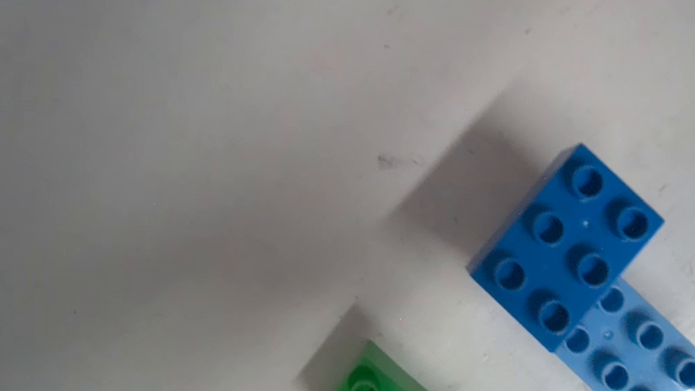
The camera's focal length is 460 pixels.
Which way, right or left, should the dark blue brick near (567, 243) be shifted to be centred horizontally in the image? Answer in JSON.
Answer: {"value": "left"}
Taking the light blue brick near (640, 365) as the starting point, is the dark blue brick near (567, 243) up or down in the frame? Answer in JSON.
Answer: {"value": "up"}
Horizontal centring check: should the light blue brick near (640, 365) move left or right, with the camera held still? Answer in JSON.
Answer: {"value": "left"}
